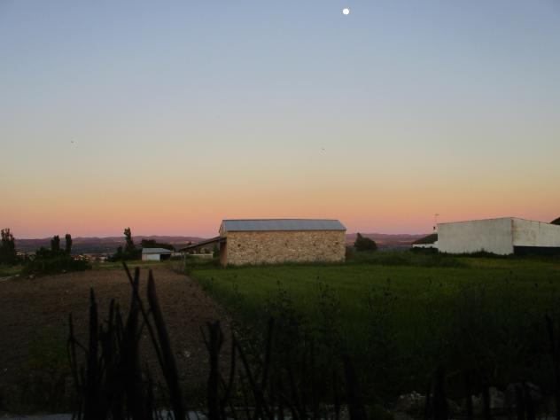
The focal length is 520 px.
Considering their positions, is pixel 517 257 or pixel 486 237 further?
pixel 486 237

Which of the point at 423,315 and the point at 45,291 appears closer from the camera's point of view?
the point at 423,315

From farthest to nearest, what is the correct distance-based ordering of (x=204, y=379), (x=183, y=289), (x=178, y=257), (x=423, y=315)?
(x=178, y=257) → (x=183, y=289) → (x=423, y=315) → (x=204, y=379)

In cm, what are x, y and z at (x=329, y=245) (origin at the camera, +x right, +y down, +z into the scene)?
(395, 288, 4184)

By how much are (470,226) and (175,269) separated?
88.7 feet

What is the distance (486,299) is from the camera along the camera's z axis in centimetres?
1007

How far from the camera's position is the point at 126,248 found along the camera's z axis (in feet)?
215

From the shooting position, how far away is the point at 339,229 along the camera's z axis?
42188 mm

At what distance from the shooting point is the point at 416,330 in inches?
350

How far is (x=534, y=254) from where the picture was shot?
38.5 metres

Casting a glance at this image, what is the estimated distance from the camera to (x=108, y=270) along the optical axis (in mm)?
37125

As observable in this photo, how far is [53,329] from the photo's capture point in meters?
10.9

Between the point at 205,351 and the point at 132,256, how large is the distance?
57.1 m

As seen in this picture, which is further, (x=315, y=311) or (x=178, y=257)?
(x=178, y=257)

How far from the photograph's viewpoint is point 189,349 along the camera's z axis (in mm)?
9008

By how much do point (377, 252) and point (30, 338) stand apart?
35.4 meters

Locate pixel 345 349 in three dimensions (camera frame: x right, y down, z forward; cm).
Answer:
(85, 183, 681)

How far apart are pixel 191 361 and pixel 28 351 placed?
2.83 metres

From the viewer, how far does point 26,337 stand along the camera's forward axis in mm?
9984

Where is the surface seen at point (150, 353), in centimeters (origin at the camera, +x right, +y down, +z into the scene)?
(-211, 232, 845)

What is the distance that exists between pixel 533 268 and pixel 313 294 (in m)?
15.9

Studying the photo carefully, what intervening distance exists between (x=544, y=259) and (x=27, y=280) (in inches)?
1271

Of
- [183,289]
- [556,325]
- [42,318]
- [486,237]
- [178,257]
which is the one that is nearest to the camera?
[556,325]
